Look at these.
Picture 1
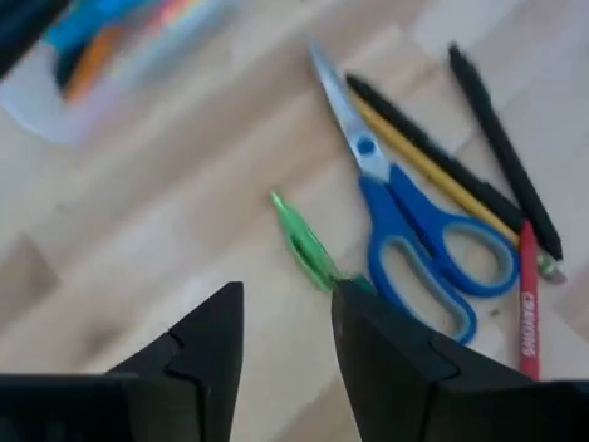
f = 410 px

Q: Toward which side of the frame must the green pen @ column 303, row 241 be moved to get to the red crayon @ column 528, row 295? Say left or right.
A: right
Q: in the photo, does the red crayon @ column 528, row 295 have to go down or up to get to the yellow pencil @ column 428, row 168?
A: up
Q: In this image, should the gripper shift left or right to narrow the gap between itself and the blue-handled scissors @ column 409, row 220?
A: right
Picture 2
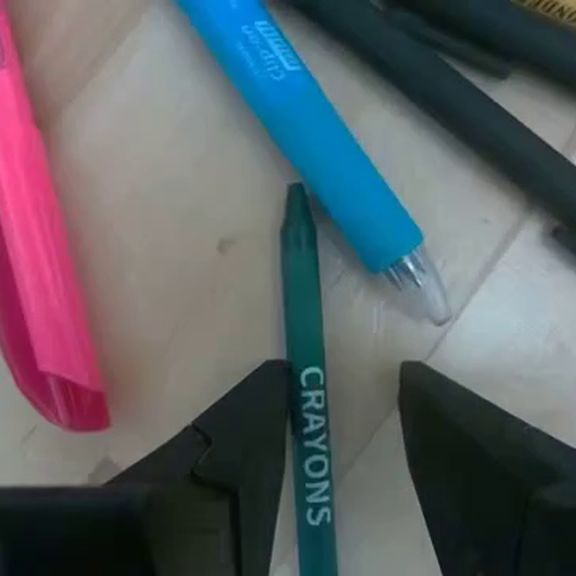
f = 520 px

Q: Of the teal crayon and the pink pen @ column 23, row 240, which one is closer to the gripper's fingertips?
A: teal crayon
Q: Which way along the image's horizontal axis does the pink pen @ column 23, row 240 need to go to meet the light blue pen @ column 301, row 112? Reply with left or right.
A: right
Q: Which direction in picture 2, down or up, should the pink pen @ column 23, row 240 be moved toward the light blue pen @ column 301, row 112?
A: up
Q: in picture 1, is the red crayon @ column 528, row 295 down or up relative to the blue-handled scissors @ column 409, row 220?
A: down
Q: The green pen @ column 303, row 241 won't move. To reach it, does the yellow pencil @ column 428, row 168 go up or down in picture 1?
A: down
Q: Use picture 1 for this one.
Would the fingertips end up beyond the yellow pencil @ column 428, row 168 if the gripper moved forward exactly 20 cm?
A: yes
